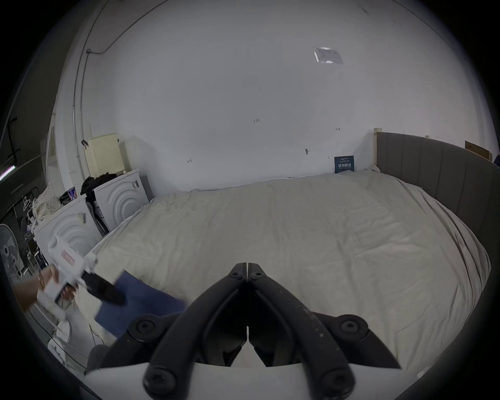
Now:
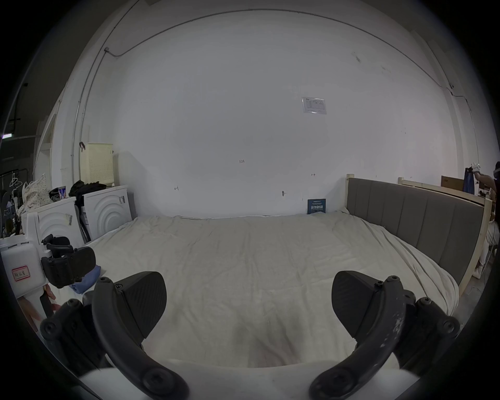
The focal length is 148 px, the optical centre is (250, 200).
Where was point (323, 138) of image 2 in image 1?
[343, 89]
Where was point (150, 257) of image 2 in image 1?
[166, 239]
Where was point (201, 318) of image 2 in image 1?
hidden
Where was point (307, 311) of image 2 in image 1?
[354, 293]
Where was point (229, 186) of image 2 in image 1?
[246, 150]
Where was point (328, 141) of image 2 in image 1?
[349, 92]
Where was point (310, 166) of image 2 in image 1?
[333, 119]
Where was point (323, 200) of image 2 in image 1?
[351, 157]
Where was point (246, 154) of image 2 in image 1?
[261, 112]
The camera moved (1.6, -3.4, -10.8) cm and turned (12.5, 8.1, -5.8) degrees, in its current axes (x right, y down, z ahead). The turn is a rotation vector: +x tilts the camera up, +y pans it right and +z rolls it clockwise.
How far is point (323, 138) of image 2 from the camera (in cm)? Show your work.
Same point in image 1: (343, 89)
Lens distortion: too large to triangulate
Depth ≈ 112.1 cm
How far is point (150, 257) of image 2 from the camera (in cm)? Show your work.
Same point in image 1: (166, 239)
Lens distortion: too large to triangulate
Depth ≈ 56.5 cm
